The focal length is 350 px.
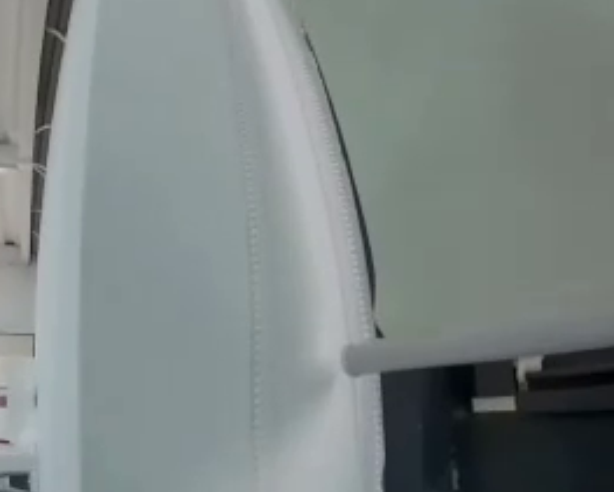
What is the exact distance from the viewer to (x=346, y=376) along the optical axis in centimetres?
25.2

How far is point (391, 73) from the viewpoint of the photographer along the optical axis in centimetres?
27.4

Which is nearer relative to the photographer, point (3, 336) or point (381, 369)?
point (381, 369)

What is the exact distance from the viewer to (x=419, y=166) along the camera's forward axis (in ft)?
0.816

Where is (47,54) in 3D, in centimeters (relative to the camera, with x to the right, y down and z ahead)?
(-113.1, -105.5, 142.3)

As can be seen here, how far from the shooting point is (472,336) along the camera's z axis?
193 mm

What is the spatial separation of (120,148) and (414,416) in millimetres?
274

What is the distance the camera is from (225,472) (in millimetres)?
167

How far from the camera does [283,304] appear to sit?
0.236m

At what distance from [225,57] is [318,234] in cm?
16.9

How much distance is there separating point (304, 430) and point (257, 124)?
226 millimetres

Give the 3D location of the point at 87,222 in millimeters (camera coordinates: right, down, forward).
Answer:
(-111, -18, 165)

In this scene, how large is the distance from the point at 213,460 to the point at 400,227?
0.612 feet

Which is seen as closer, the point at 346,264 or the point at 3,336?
the point at 346,264

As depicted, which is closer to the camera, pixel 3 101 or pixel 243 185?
pixel 243 185

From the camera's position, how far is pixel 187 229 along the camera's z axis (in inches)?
8.10

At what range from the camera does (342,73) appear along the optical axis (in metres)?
0.311
